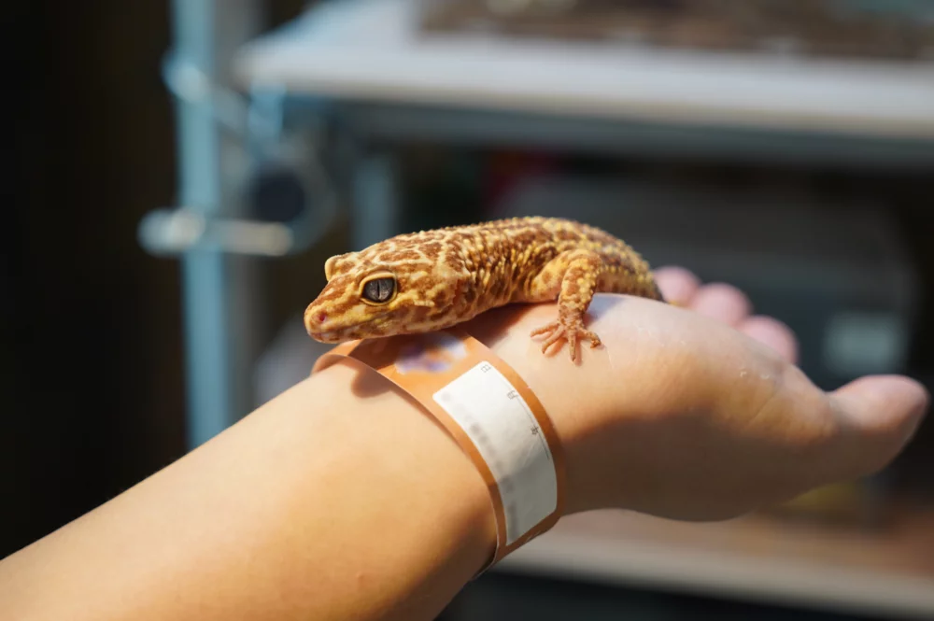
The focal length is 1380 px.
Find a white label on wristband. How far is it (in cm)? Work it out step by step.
Location: (506, 444)
Opposite edges: (471, 370), (542, 519)
Size in the image = √((542 − 471)² + (519 − 370)²) = 165 px
True size ≈ 3.3 cm
Distance from the camera = focal length × true size / size in the image = 1380 × 3.3 / 165 = 27.6 cm
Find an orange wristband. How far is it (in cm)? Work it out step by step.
Location: (478, 422)
Opposite edges: (402, 336), (560, 515)
Size in the image = √((560 − 402)² + (515 − 336)²) = 239 px
True size ≈ 4.9 cm
Distance from the camera = focal length × true size / size in the image = 1380 × 4.9 / 239 = 28.3 cm
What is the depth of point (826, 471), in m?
0.332
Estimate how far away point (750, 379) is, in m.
0.316
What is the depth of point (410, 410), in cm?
28.5
